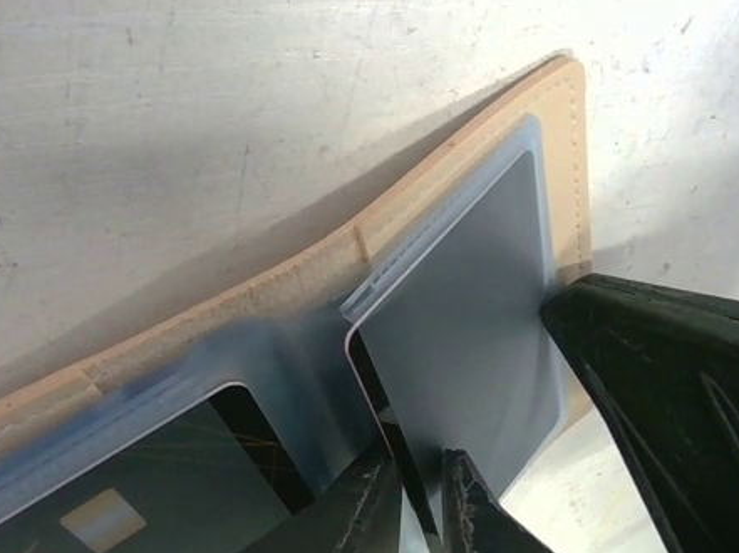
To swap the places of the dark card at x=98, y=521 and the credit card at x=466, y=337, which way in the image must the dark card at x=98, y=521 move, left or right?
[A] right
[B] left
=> [A]
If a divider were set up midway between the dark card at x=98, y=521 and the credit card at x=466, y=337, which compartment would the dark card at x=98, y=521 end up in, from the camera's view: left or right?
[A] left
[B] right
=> [A]
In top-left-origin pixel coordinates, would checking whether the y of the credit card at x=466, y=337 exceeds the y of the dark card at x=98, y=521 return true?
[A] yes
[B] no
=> [B]
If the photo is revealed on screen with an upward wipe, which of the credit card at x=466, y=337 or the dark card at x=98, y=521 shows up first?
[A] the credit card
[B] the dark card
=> [B]
